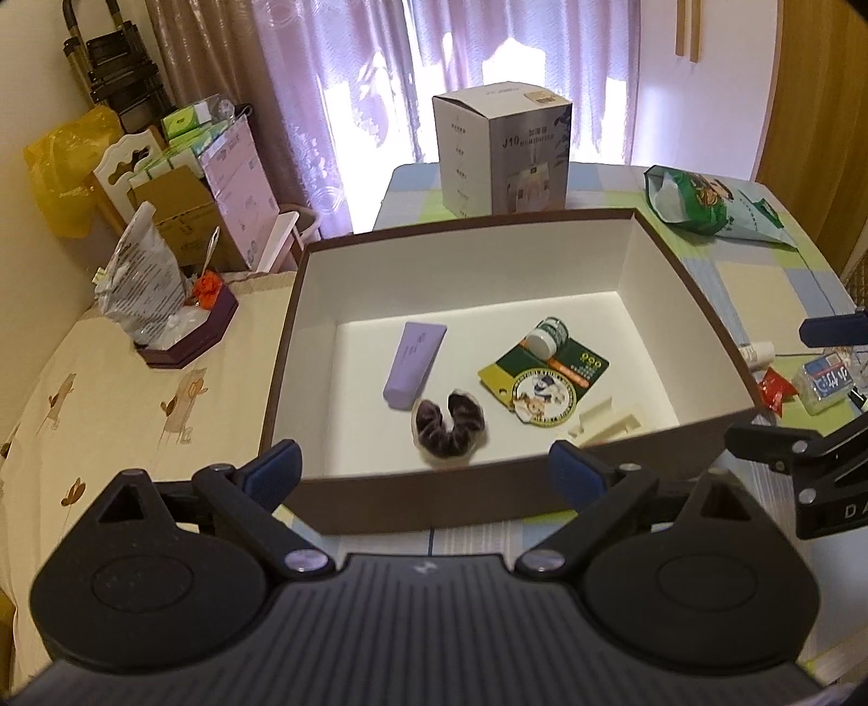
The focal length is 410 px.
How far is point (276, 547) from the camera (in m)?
0.062
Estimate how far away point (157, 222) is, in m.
0.909
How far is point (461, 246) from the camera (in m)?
0.388
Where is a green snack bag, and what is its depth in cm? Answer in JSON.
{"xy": [703, 204], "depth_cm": 45.6}
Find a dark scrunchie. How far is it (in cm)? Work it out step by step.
Location: (441, 442)
Edges: (414, 434), (483, 417)
Apparent span = sqrt((483 - 414)**2 + (434 - 417)**2) = 71 px
Real span ~ 5.9 cm
Depth = focal length * real span / apparent span = 410 * 5.9 / 71 = 34.1 cm
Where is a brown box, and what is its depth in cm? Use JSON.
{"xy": [601, 270], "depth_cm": 41.9}
